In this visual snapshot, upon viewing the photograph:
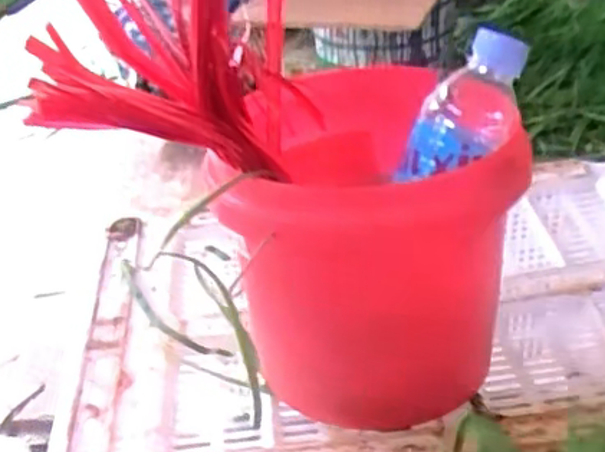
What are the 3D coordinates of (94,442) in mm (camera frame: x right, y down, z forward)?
(-150, 156, 568)

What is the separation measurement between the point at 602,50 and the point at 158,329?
146.7 cm

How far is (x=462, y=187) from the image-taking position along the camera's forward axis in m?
0.454

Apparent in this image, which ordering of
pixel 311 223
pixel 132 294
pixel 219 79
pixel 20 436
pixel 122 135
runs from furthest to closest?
pixel 122 135 → pixel 20 436 → pixel 132 294 → pixel 219 79 → pixel 311 223

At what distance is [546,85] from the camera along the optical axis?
5.802ft

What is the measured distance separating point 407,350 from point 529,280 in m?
0.229

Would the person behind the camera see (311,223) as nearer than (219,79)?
Yes

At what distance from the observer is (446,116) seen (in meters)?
0.489

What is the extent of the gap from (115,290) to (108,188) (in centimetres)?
98.3

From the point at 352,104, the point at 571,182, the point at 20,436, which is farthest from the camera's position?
the point at 20,436

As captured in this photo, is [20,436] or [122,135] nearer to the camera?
[20,436]

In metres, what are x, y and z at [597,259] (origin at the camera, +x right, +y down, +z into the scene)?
(0.257, 0.029, 0.711)

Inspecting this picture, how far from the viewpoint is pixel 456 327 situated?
0.506m

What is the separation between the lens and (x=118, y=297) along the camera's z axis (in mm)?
709

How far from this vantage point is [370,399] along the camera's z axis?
0.537 m

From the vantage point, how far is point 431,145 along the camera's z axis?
1.595ft

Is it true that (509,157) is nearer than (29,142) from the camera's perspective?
Yes

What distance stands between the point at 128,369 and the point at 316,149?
0.233 metres

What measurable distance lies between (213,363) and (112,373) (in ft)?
0.260

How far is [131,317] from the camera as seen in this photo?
0.681 metres

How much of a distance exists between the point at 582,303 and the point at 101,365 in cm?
39.3

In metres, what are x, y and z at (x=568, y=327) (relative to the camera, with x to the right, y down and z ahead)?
(0.214, 0.082, 0.652)

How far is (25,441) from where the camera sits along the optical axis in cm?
101.8
